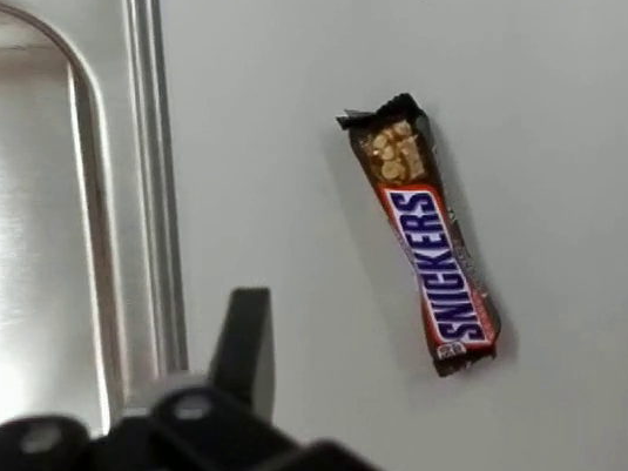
1. Report the depth value at pixel (357, 73). In centimetres, please. No need to be exact.
37 centimeters.
2. How far off is pixel (515, 2) from whoever took this picture, in centimetres? No need to be exact.
36 centimeters.
3. At what distance from the camera does pixel (231, 233) appear, in centimetres? No need to be exact.
39 centimeters.
4. Work out how far pixel (132, 263) is from the camera's viewpoint. In centimetres, please. No need to be exact.
39 centimeters.
5. Depth of pixel (190, 444) from the viewer, in centimetres? No need to be exact.
11 centimeters.
6. Camera-to-pixel (350, 176) range, in centimetres? No need to be exact.
38 centimeters.
